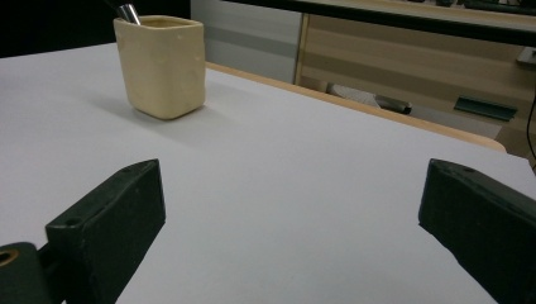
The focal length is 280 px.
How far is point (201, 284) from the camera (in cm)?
16.6
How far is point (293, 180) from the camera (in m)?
0.263
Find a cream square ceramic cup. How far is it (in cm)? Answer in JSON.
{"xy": [161, 46], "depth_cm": 29.2}
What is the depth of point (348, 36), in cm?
137.2
